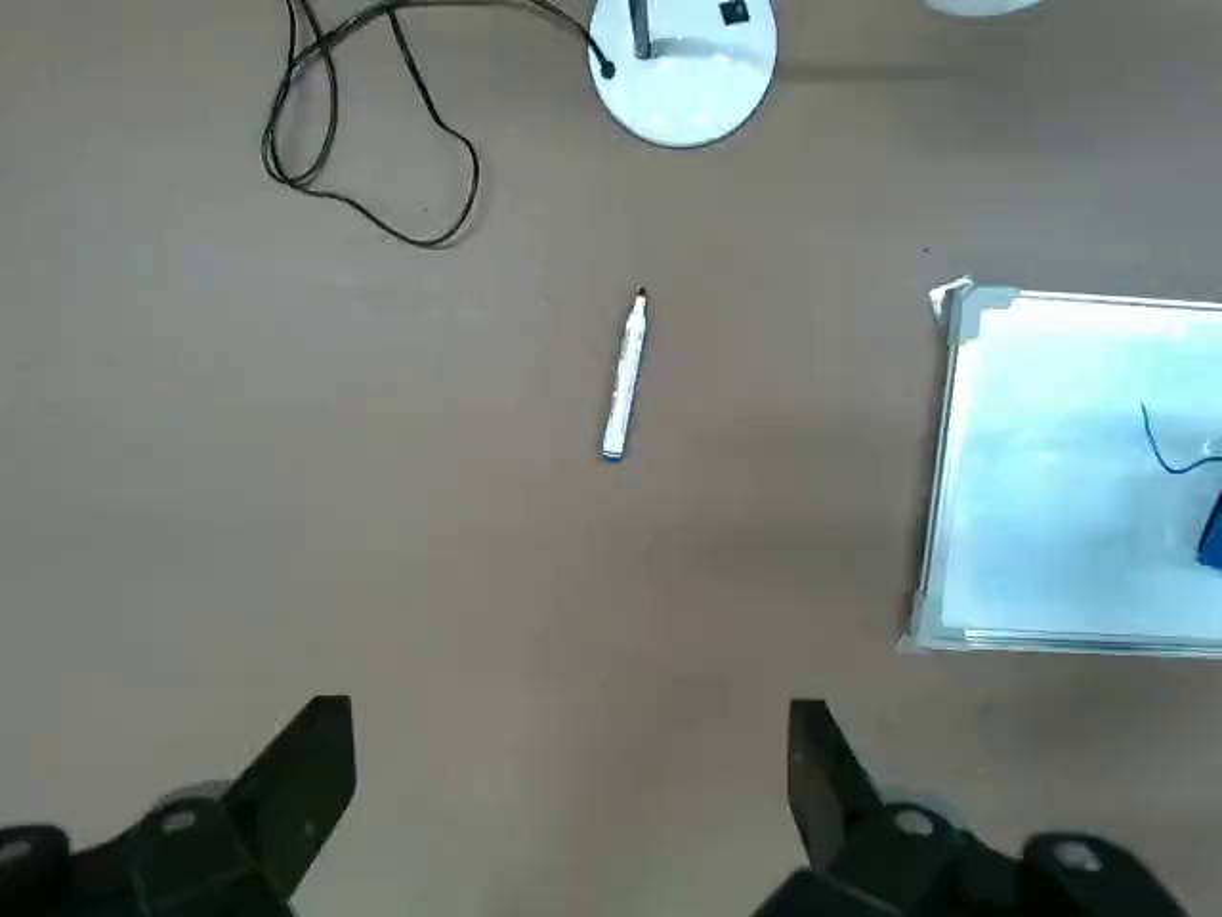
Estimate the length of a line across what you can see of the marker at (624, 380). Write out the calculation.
Actual size ~ 13.7 cm
Endpoints: (610, 461), (642, 288)
Apparent size = sqrt((642 - 610)**2 + (461 - 288)**2) = 176 px
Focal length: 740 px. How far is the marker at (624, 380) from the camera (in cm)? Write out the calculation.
Depth = focal length * actual size / apparent size = 740 * 13.7 / 176 = 57.6 cm
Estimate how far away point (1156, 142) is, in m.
0.563
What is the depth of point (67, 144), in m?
0.553
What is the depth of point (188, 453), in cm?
59.2
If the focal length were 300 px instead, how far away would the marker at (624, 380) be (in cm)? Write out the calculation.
Depth = focal length * actual size / apparent size = 300 * 13.7 / 176 = 23.4 cm
